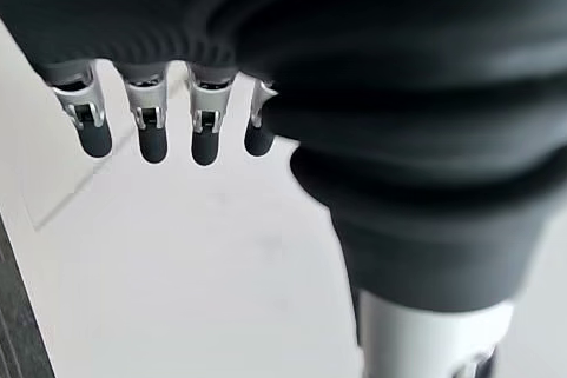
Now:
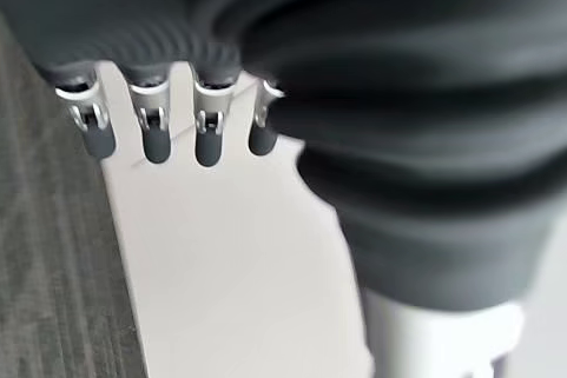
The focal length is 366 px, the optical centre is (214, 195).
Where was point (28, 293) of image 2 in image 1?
out of view
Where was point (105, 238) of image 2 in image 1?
[14, 320]
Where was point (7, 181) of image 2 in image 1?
out of view
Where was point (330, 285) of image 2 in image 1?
[273, 318]
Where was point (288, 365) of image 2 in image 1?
out of view
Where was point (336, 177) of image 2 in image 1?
on the gripper
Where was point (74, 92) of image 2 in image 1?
on the gripper
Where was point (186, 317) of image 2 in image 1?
out of view
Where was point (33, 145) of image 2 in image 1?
out of view
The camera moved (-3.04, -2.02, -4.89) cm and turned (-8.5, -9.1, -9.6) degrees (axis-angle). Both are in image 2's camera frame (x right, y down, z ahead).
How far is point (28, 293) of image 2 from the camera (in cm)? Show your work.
In image 1: out of view, so can't triangulate
Depth by eye ≈ 57.1 cm
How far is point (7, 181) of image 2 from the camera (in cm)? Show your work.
In image 1: out of view, so can't triangulate
Depth by eye ≈ 58.8 cm
